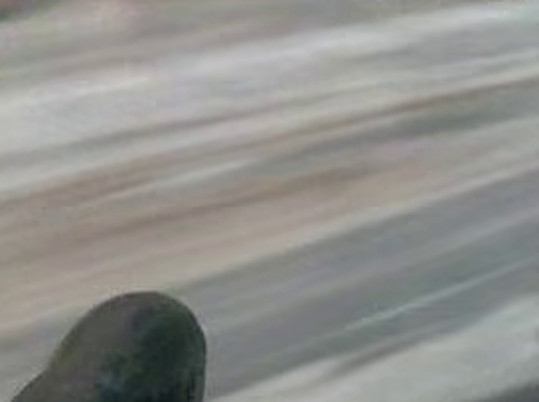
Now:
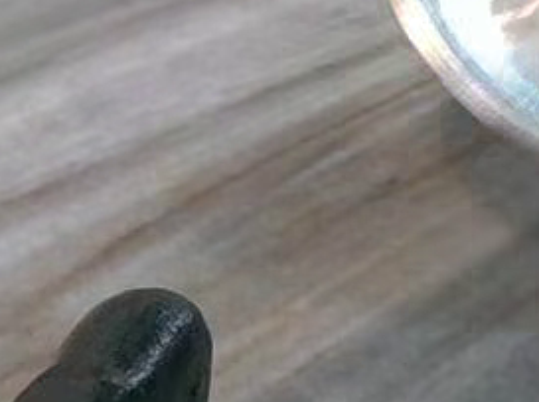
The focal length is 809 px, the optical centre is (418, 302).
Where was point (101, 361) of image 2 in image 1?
on the gripper
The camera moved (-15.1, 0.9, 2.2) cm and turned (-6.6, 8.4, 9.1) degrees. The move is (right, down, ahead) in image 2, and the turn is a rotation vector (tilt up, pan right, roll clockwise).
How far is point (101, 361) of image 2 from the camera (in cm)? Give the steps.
Same point in image 1: it moves with the camera, so can't triangulate
Depth by eye ≈ 7.8 cm
